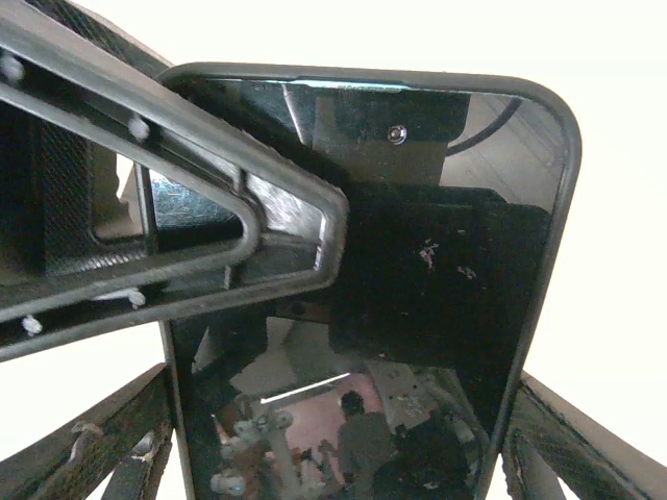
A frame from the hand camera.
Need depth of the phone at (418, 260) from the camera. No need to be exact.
Close to 0.08 meters.
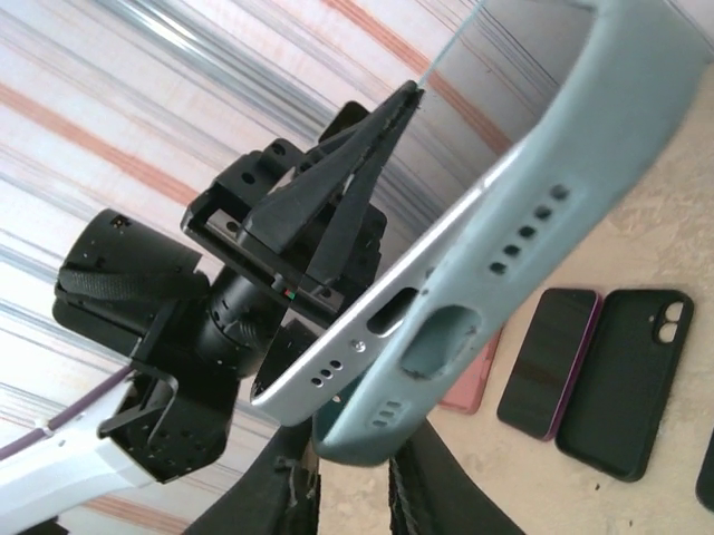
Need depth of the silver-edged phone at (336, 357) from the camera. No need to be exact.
Close to 0.07 meters.
